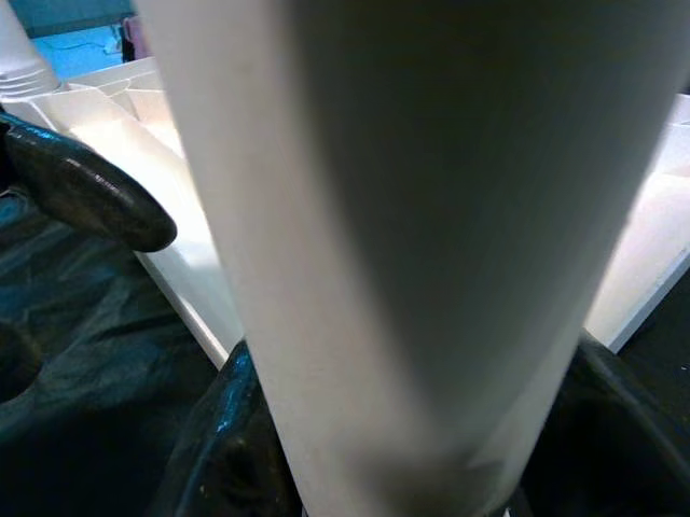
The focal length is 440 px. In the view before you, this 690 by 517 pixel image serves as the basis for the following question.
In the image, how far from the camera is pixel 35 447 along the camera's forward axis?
0.525ft

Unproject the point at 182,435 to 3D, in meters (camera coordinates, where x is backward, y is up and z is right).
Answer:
(-0.061, -0.026, -0.023)

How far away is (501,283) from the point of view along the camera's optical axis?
5.2cm

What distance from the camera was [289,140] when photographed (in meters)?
0.04

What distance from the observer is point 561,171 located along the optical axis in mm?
47

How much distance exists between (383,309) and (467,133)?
0.073ft

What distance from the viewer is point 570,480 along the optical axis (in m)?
0.06

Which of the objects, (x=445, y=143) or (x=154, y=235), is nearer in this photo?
(x=445, y=143)

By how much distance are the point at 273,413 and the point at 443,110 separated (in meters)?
0.04

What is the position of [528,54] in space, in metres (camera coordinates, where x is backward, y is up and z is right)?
(-0.040, 0.018, 0.017)

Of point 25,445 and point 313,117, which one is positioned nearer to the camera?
point 313,117

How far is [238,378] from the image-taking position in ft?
0.22

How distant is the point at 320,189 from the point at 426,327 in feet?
0.07

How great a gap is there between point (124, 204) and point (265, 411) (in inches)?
4.31

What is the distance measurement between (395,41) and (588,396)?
2.12 inches

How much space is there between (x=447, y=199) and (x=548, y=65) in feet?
0.05

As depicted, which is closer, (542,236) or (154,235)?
(542,236)

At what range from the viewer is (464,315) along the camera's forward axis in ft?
0.17

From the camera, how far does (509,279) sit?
2.03 inches

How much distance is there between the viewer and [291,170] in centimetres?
4.7

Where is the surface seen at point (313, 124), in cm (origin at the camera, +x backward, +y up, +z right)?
(-4.4, 1.3, -0.3)
